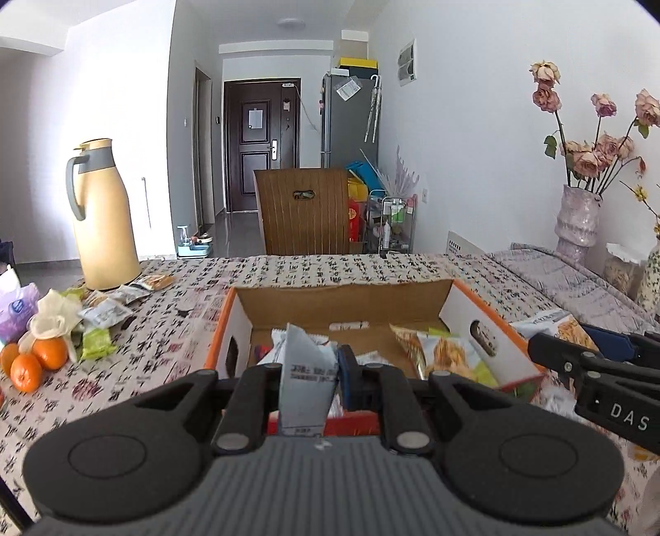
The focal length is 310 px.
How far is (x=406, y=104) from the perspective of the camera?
6.801 feet

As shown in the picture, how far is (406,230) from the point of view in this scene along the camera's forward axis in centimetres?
215.8

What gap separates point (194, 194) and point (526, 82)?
3247 millimetres

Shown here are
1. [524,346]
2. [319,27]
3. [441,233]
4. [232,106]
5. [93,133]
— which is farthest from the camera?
[232,106]

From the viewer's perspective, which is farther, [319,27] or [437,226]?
[319,27]

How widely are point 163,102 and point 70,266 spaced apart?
6.595ft

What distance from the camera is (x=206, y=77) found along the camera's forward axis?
3.110 meters

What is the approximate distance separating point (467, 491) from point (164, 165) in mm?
2856

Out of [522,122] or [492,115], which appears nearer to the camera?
[522,122]

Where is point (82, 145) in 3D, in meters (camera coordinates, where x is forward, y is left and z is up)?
(0.422, 0.471, 0.254)

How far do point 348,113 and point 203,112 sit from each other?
1.972m

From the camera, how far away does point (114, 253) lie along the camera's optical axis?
0.518 metres

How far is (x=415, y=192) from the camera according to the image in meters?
2.086

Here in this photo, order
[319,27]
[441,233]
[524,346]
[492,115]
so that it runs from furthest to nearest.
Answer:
[319,27] → [441,233] → [492,115] → [524,346]

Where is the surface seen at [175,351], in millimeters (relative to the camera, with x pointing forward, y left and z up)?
(372, 201, -101)

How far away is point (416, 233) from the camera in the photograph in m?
2.099

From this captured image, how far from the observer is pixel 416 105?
188.3 centimetres

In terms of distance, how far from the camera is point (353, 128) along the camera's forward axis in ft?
9.185

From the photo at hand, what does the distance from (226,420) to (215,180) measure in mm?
4316

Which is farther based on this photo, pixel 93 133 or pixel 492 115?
pixel 93 133

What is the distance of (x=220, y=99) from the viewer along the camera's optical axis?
3.847 metres

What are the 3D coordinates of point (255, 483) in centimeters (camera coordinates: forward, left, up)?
(4.6, 1.3, -3.8)

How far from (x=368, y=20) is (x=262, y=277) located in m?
3.461
